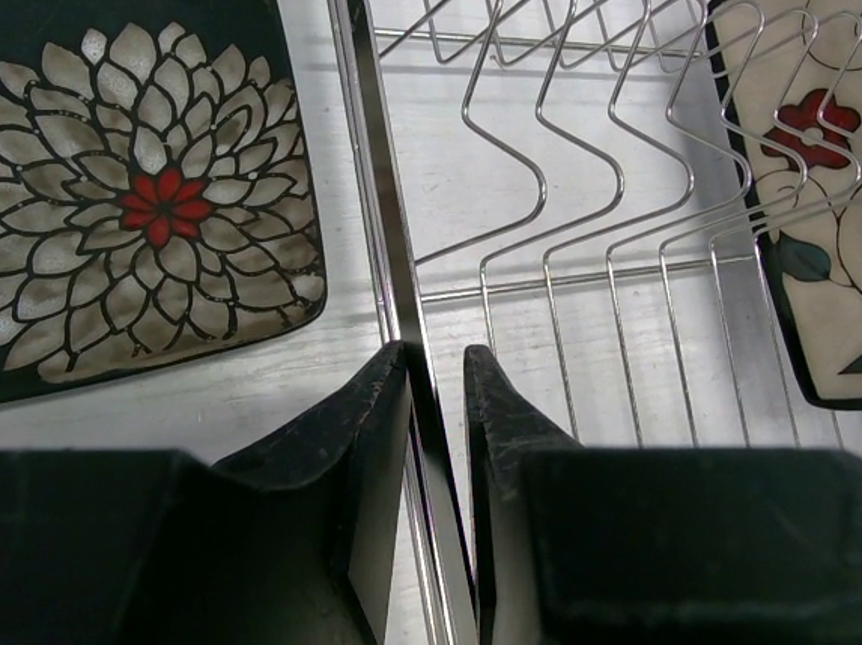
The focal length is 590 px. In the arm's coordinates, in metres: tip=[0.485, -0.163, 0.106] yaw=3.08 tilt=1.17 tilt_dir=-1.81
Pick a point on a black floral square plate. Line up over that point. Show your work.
Black floral square plate: pixel (154, 227)
Going straight down, the gripper lands at: (353, 386)
Offset right in the image ≈ -0.076 m
Offset up in the image ≈ 0.050 m
Image right, in the arm's axes = (cos(yaw), sin(yaw)) = (cos(3.08), sin(3.08)) = (-0.998, 0.062)
Image up, in the arm's axes = (-sin(yaw), cos(yaw)) = (-0.062, -0.998)
Move = offset right · image right + offset up · image up = -0.076 · (-0.998, 0.062) + 0.050 · (-0.062, -0.998) = (0.073, -0.055) m
New position = tip + move = (0.485, -0.163) + (0.073, -0.055) = (0.558, -0.218) m
Length of the move = √(0.073² + (-0.055)²) = 0.091 m
Lined up to begin with (within 0.02 m)? 0.091 ≥ 0.02, so no
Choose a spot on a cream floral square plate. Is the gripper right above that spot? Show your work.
Cream floral square plate: pixel (858, 272)
Going straight down, the gripper lands at: (353, 386)
Offset right in the image ≈ 0.210 m
Offset up in the image ≈ 0.052 m
Image right, in the arm's axes = (cos(yaw), sin(yaw)) = (cos(3.08), sin(3.08)) = (-0.998, 0.062)
Image up, in the arm's axes = (-sin(yaw), cos(yaw)) = (-0.062, -0.998)
Move = offset right · image right + offset up · image up = 0.210 · (-0.998, 0.062) + 0.052 · (-0.062, -0.998) = (-0.213, -0.039) m
New position = tip + move = (0.485, -0.163) + (-0.213, -0.039) = (0.272, -0.202) m
Length of the move = √((-0.213)² + (-0.039)²) = 0.217 m
Lined up (within 0.02 m)? 0.217 ≥ 0.02, so no
